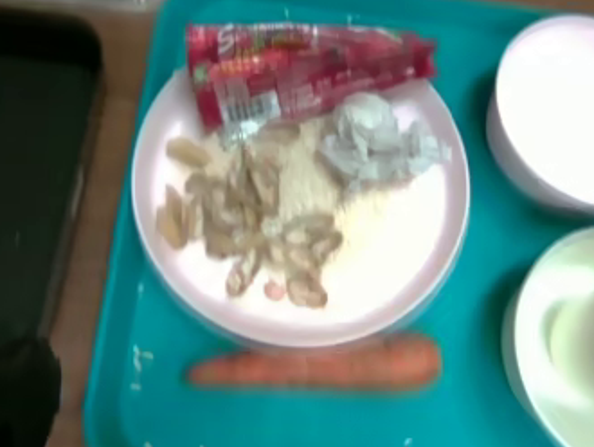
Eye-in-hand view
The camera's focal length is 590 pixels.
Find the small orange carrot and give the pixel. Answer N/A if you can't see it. (308, 363)
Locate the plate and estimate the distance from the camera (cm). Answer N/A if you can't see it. (413, 246), 33 cm
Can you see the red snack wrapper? Yes.
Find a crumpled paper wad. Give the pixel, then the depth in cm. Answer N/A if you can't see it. (378, 143), 31 cm
